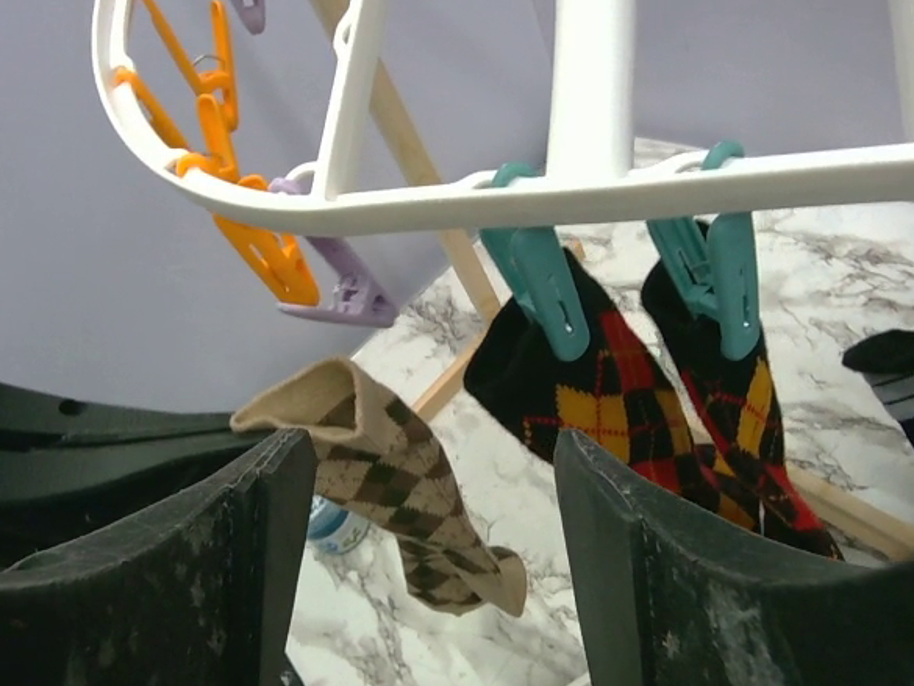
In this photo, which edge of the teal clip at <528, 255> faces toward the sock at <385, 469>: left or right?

Left.

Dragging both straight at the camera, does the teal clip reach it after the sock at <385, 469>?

No.

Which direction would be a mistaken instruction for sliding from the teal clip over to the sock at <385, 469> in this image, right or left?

Right.

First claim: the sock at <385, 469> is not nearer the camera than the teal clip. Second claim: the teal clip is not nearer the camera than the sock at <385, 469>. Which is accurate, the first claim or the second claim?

The first claim.

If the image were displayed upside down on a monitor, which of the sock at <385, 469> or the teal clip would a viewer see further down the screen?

The teal clip.

